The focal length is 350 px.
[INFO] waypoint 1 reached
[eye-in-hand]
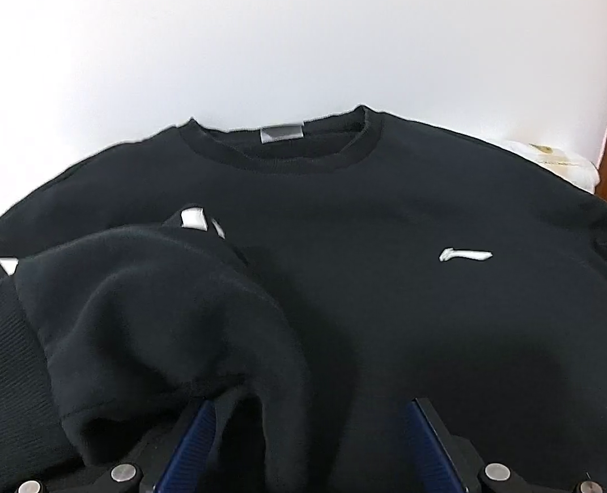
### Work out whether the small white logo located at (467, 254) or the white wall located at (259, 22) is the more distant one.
white wall

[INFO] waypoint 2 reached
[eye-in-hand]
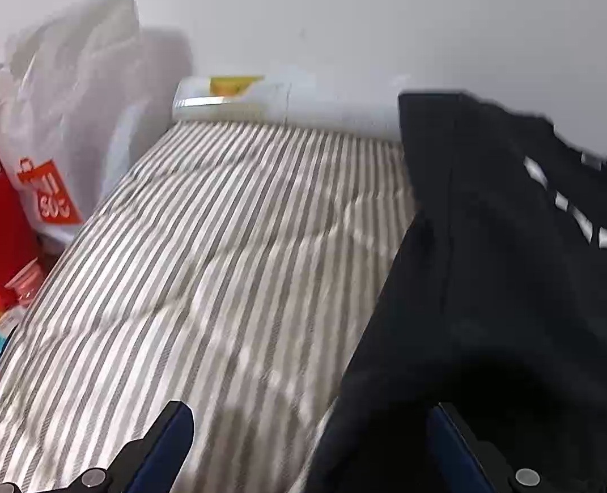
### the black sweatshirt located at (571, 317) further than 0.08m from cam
yes

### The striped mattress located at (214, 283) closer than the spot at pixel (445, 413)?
no

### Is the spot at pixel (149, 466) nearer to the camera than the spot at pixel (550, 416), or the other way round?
spot at pixel (149, 466)

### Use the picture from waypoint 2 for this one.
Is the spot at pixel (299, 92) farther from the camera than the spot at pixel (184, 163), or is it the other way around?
spot at pixel (299, 92)

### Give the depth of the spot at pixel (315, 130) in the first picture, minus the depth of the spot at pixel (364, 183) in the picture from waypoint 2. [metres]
0.045

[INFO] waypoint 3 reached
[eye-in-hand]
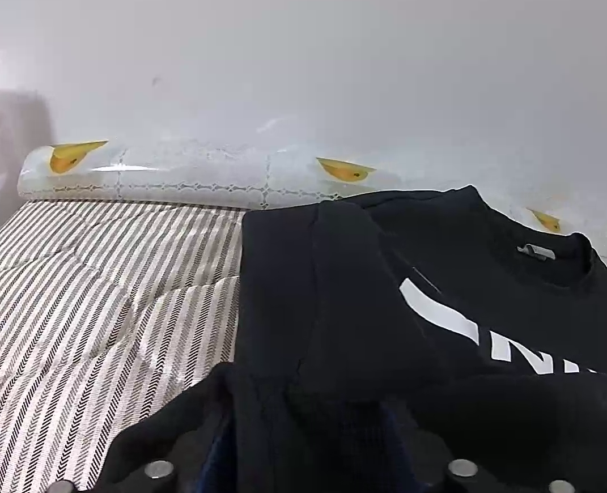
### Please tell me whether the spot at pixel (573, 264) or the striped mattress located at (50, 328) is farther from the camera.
spot at pixel (573, 264)

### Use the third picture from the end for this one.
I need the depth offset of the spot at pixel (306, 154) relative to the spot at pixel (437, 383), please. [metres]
0.148

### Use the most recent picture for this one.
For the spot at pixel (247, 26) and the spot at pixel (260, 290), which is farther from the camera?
spot at pixel (247, 26)

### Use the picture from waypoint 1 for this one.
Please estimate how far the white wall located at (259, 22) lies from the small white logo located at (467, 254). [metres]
0.265

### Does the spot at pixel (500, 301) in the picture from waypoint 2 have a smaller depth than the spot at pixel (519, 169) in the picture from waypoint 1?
yes

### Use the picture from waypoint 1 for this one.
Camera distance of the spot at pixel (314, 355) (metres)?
0.159

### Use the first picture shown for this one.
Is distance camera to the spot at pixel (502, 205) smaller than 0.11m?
no

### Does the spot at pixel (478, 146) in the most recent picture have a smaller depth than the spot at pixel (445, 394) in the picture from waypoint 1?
no

